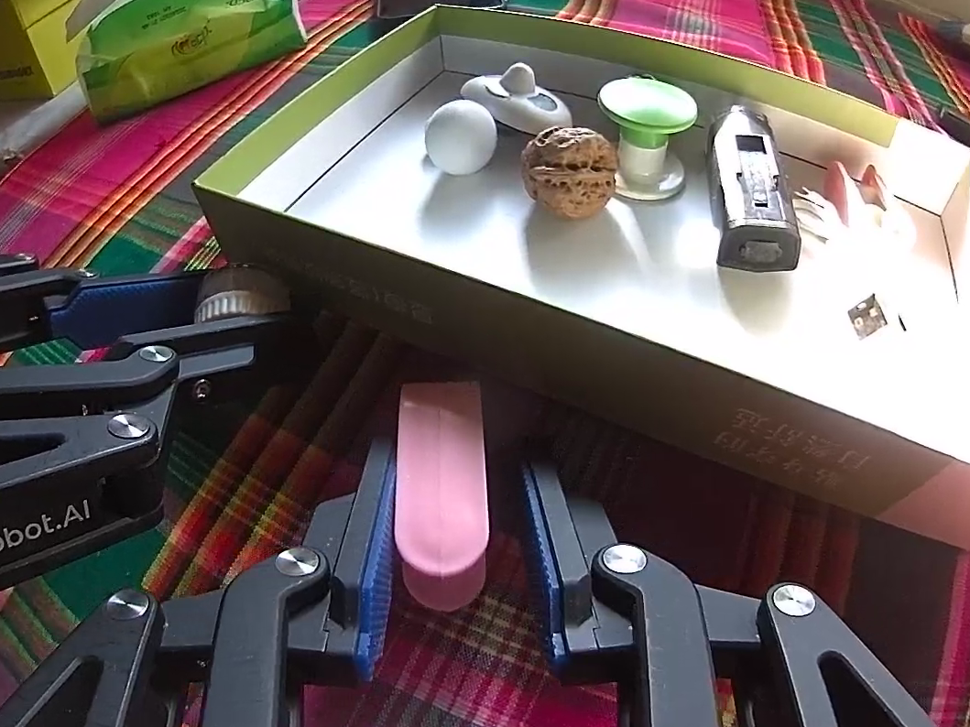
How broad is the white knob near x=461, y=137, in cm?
2.5 cm.
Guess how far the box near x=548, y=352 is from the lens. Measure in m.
0.121 m.
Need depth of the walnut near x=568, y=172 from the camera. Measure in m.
0.160 m.
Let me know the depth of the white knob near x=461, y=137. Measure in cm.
18.2 cm.
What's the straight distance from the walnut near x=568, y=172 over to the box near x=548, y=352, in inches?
2.5 in.
